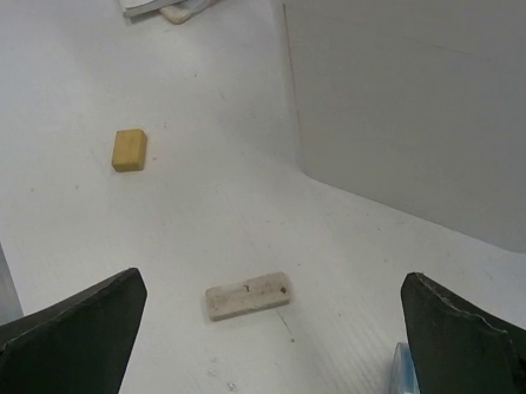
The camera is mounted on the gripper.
Q1. Is the small white speckled block at (263,293) left or right of the gripper, and by how much in centimetres?
A1. Roughly 1.3 centimeters left.

Q2. How far does the hand have to reach forward to get level with the small white speckled block at (263,293) in centimetres?
A2. 8.3 centimeters more.

Q3. Operator check: the yellow block at (130,148) left or right of TCP?
A3. Left for the yellow block at (130,148).

Q4. What advance is still needed to bring the fingertips level with the yellow block at (130,148) in centimetres?
A4. About 19.9 centimeters.

